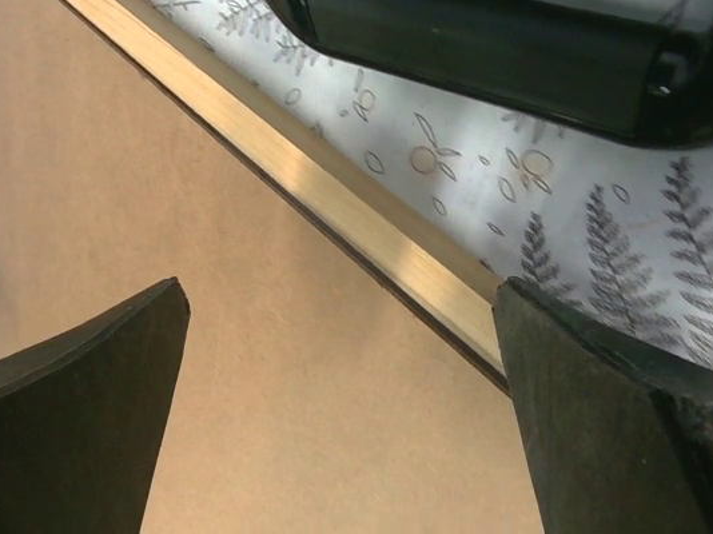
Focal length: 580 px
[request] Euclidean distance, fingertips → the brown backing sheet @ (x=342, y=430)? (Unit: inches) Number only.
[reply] 2.7
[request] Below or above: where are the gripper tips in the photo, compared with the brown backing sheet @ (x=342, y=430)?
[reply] above
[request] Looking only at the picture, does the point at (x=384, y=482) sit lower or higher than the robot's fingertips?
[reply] lower
